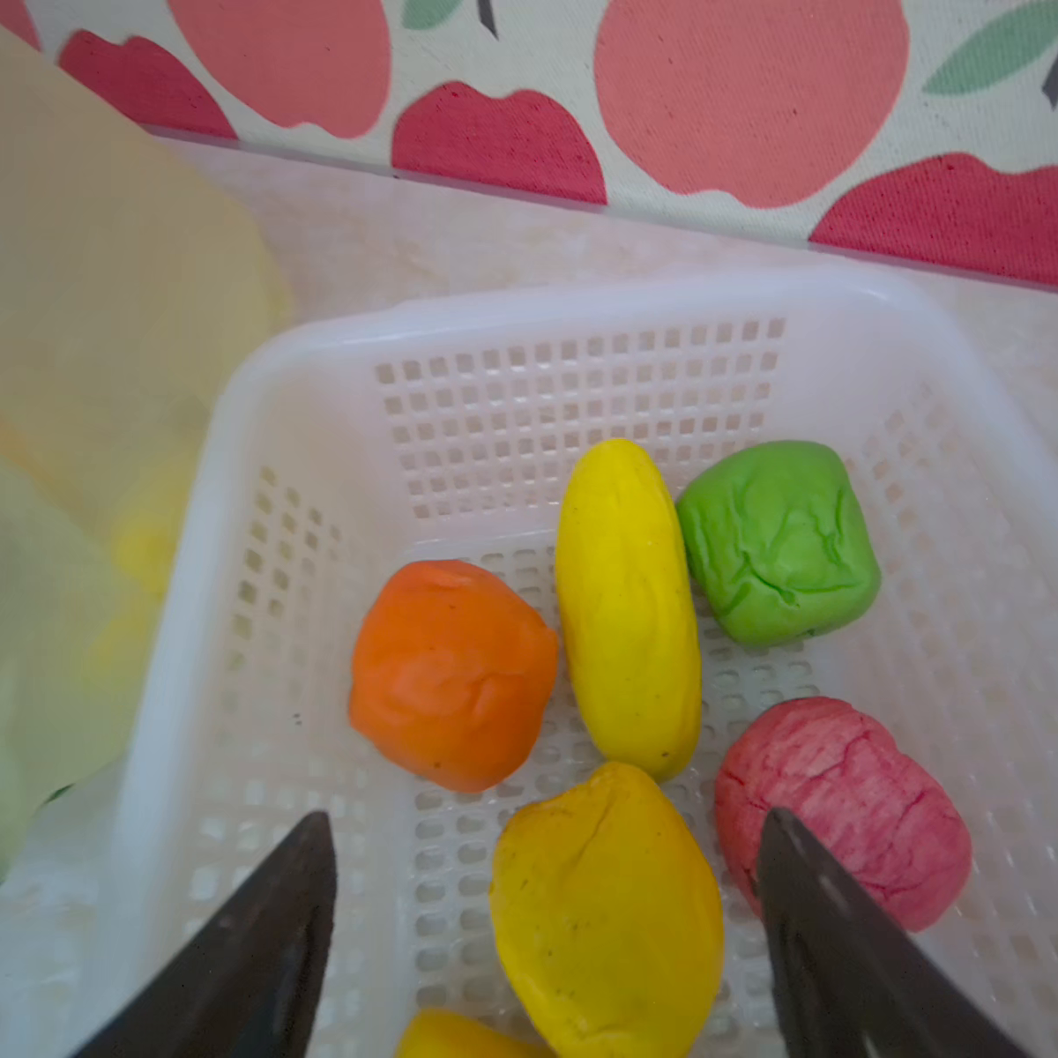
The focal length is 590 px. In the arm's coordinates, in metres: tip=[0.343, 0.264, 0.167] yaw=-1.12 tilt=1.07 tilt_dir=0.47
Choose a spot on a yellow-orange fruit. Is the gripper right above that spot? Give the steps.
Yellow-orange fruit: pixel (603, 915)
Going straight down, the gripper lands at: (547, 879)
Gap right in the picture ≈ 0.015 m
Gap up in the picture ≈ -0.008 m
Picture right, in the arm's axes = (cos(yaw), sin(yaw)) = (cos(-1.12), sin(-1.12)) = (0.436, -0.900)
Picture up, in the arm's axes = (-sin(yaw), cos(yaw)) = (0.900, 0.436)
Move = gap right × picture right + gap up × picture up = 0.015 × (0.436, -0.900) + (-0.008) × (0.900, 0.436) = (-0.001, -0.017) m
Goal = tip + move = (0.343, 0.264) + (-0.001, -0.017) = (0.342, 0.247) m
Length of the move = √((-0.001)² + (-0.017)²) = 0.017 m
Lined up (within 0.02 m)? 0.017 < 0.02, so yes
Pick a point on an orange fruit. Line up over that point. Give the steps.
Orange fruit: pixel (453, 673)
Going straight down, the gripper lands at: (547, 879)
Gap right in the picture ≈ -0.029 m
Gap up in the picture ≈ 0.053 m
Picture right, in the arm's axes = (cos(yaw), sin(yaw)) = (cos(-1.12), sin(-1.12)) = (0.436, -0.900)
Picture up, in the arm's axes = (-sin(yaw), cos(yaw)) = (0.900, 0.436)
Move = gap right × picture right + gap up × picture up = -0.029 × (0.436, -0.900) + 0.053 × (0.900, 0.436) = (0.035, 0.049) m
Goal = tip + move = (0.343, 0.264) + (0.035, 0.049) = (0.378, 0.313) m
Length of the move = √(0.035² + 0.049²) = 0.060 m
Lined up before the move (within 0.02 m)? 0.060 ≥ 0.02, so no
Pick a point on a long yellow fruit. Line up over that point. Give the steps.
Long yellow fruit: pixel (628, 605)
Going straight down, the gripper lands at: (547, 879)
Gap right in the picture ≈ 0.030 m
Gap up in the picture ≈ 0.078 m
Picture right, in the arm's axes = (cos(yaw), sin(yaw)) = (cos(-1.12), sin(-1.12)) = (0.436, -0.900)
Picture up, in the arm's axes = (-sin(yaw), cos(yaw)) = (0.900, 0.436)
Move = gap right × picture right + gap up × picture up = 0.030 × (0.436, -0.900) + 0.078 × (0.900, 0.436) = (0.083, 0.007) m
Goal = tip + move = (0.343, 0.264) + (0.083, 0.007) = (0.426, 0.271) m
Length of the move = √(0.083² + 0.007²) = 0.083 m
Lined up before the move (within 0.02 m)? 0.083 ≥ 0.02, so no
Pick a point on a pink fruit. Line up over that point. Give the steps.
Pink fruit: pixel (841, 805)
Going straight down, the gripper lands at: (547, 879)
Gap right in the picture ≈ 0.083 m
Gap up in the picture ≈ 0.016 m
Picture right, in the arm's axes = (cos(yaw), sin(yaw)) = (cos(-1.12), sin(-1.12)) = (0.436, -0.900)
Picture up, in the arm's axes = (-sin(yaw), cos(yaw)) = (0.900, 0.436)
Move = gap right × picture right + gap up × picture up = 0.083 × (0.436, -0.900) + 0.016 × (0.900, 0.436) = (0.051, -0.068) m
Goal = tip + move = (0.343, 0.264) + (0.051, -0.068) = (0.394, 0.196) m
Length of the move = √(0.051² + (-0.068)²) = 0.085 m
Lined up before the move (within 0.02 m)? 0.085 ≥ 0.02, so no
